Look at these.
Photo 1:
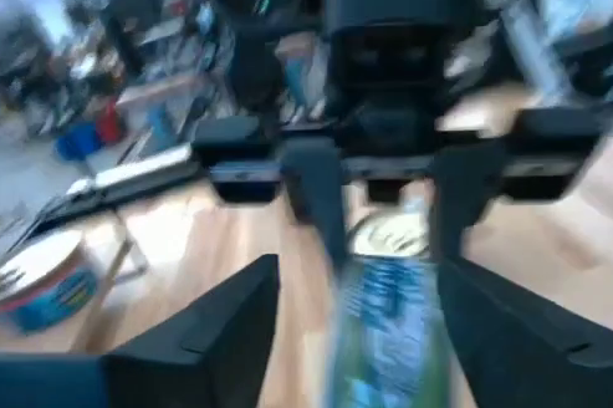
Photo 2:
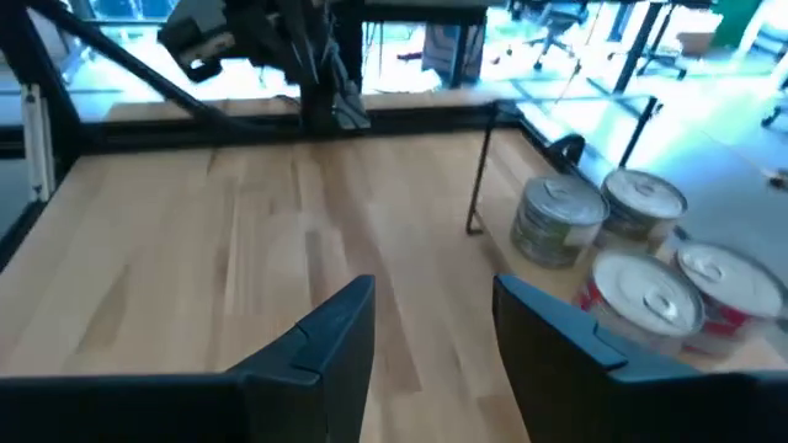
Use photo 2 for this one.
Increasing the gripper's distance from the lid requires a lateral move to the left.
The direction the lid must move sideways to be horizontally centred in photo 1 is right.
